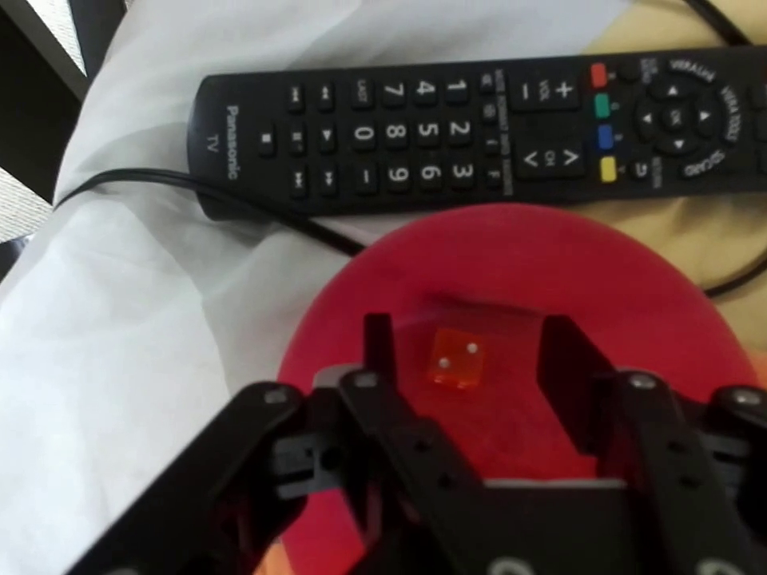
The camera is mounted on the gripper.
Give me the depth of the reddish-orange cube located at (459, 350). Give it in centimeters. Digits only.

18.7

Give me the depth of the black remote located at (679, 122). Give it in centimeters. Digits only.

19.1

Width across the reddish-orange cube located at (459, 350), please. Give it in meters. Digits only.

0.016

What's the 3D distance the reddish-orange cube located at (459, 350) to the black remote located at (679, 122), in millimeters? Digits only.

103

